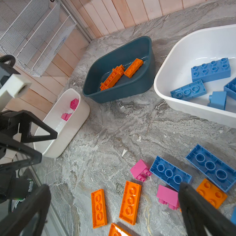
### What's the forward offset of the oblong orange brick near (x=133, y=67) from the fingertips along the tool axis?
39 cm

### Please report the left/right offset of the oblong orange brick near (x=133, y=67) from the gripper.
7 cm right

